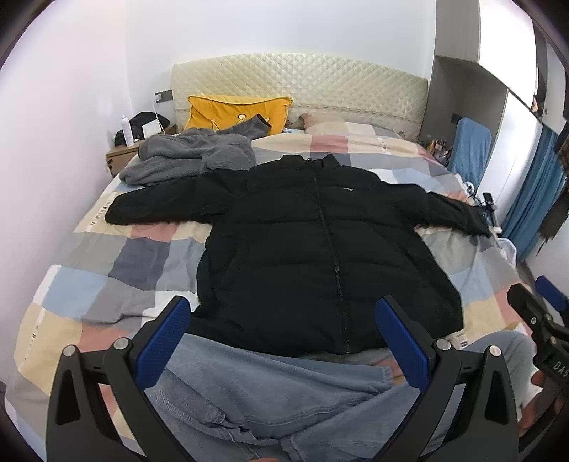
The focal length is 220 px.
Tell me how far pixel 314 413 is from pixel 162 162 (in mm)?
950

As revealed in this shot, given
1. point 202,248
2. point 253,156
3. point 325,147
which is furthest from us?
point 325,147

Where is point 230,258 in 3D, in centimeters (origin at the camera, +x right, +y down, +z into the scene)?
(-11.1, 5.0, 45.6)

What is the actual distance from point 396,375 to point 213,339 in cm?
32.9

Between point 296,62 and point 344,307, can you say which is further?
point 296,62

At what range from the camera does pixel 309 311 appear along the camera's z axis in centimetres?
33.6

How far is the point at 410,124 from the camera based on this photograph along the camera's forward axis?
122.2 cm

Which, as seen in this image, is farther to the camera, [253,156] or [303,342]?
[253,156]

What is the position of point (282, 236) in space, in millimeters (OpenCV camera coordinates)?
(0, 5, 491)

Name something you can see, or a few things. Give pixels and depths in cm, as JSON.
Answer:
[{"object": "grey fleece garment", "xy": [192, 156], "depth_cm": 79.3}, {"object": "black puffer jacket", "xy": [313, 242], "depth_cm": 46.2}, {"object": "bedside table", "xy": [121, 155], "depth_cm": 109.7}, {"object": "yellow pillow", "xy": [238, 112], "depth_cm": 112.9}]

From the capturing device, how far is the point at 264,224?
0.545m

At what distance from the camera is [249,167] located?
0.778 metres

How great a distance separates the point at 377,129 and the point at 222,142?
887 mm

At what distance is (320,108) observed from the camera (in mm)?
1220

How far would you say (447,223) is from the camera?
22.24 inches

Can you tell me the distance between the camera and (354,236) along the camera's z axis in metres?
0.480

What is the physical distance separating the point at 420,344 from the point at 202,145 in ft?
3.353

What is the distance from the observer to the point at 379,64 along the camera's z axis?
3.352 feet
